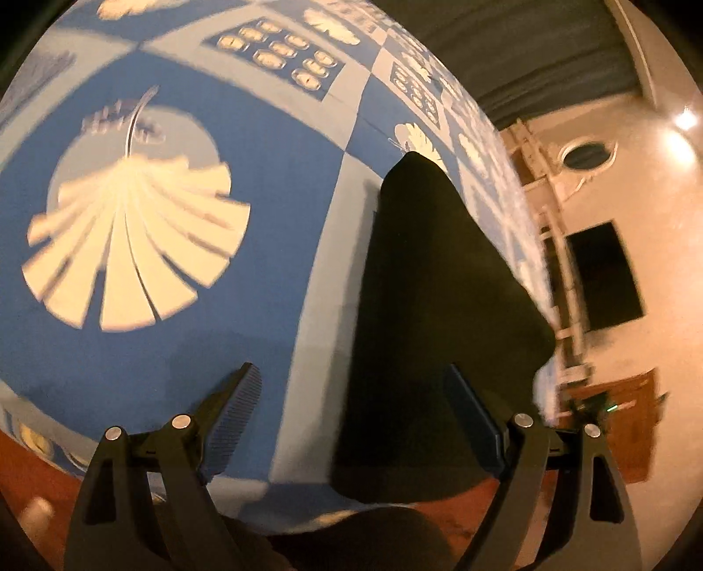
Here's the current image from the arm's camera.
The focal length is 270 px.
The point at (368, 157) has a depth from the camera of 226 millimeters.
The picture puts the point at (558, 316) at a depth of 1461 millimeters.
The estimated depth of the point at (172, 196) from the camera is 108 millimeters.
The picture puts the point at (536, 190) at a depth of 1826 millimeters.
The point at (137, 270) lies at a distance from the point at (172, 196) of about 43 millimeters.
